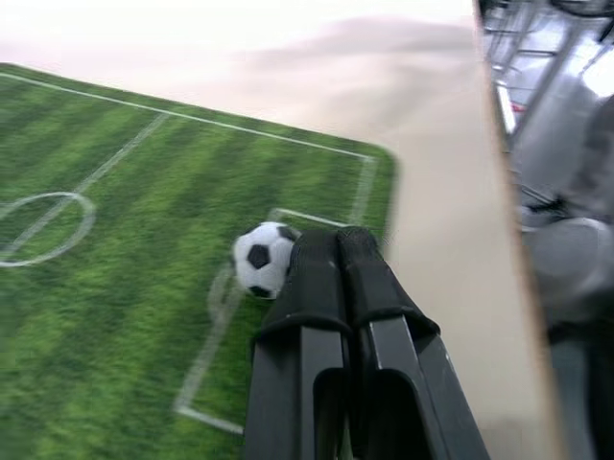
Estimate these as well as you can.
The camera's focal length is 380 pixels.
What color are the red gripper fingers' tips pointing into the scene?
They're black, not red.

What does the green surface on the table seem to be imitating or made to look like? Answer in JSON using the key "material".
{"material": "grass"}

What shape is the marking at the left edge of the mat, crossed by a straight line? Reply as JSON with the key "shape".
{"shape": "circle"}

Find which of the surface at (145,307) and the surface at (351,37) lies farther from the camera. Reply in plain English.
Comparing how far the surface at (145,307) and the surface at (351,37) are from the camera, the farther is the surface at (351,37).

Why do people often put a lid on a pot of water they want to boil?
The lid traps heat, so the water boils faster.

Estimate how far from the lens the surface at (127,348) is. Reply in plain English.
As far as I can tell, the surface at (127,348) is 100 mm from the camera.

